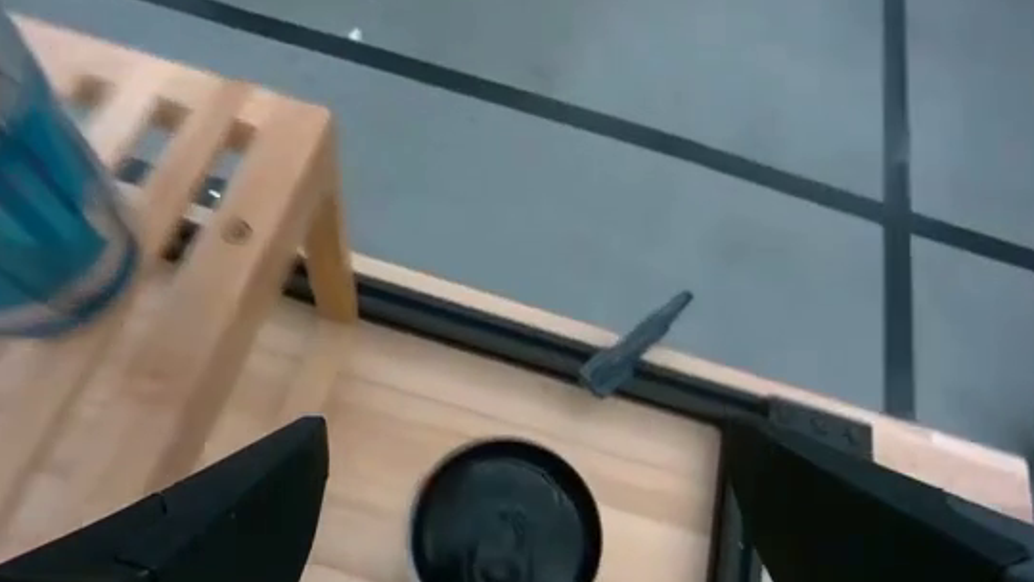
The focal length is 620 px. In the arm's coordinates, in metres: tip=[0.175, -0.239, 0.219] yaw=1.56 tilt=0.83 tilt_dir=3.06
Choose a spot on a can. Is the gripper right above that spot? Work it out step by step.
Can: pixel (504, 525)
Spot straight below the gripper: (488, 519)
Gap right in the picture: about 0.005 m
Gap up in the picture: about -0.002 m
Picture right, in the arm's axes = (cos(yaw), sin(yaw)) = (cos(1.56), sin(1.56)) = (0.011, 1.000)
Picture up, in the arm's axes = (-sin(yaw), cos(yaw)) = (-1.000, 0.011)
Move = gap right * picture right + gap up * picture up = 0.005 * (0.011, 1.000) + (-0.002) * (-1.000, 0.011) = (0.002, 0.005) m
New position = tip + move = (0.175, -0.239) + (0.002, 0.005) = (0.177, -0.234) m
Length of the move = sqrt(0.002^2 + 0.005^2) = 0.005 m
Lined up (within 0.02 m)? 0.005 < 0.02, so yes
